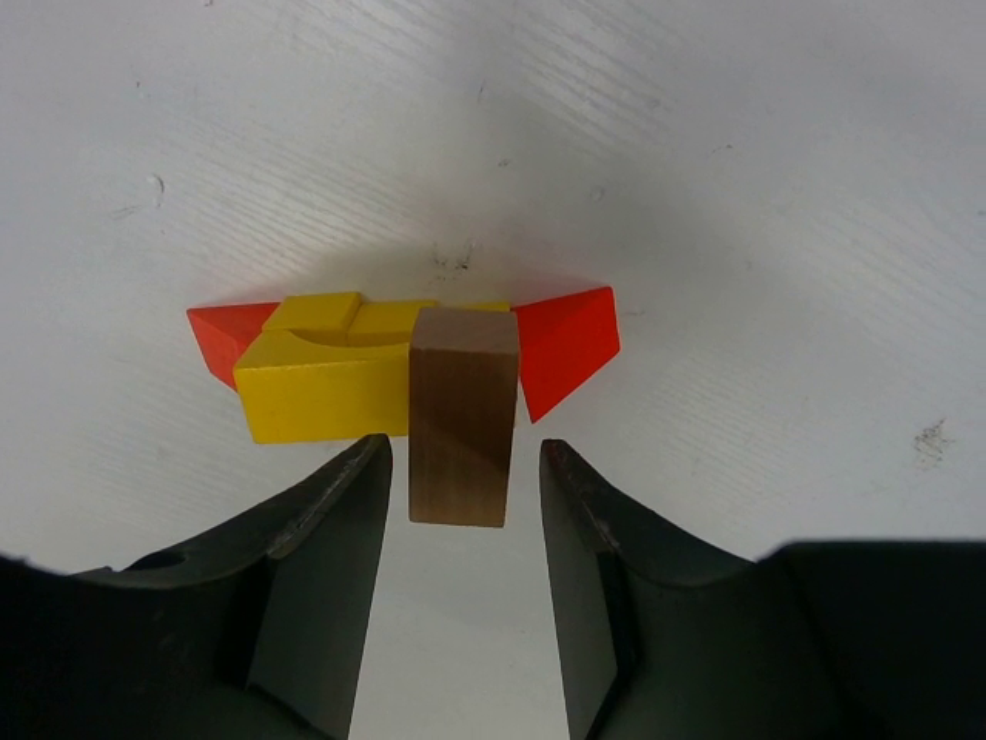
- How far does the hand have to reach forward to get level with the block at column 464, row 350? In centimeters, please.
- Still 0.6 centimeters.
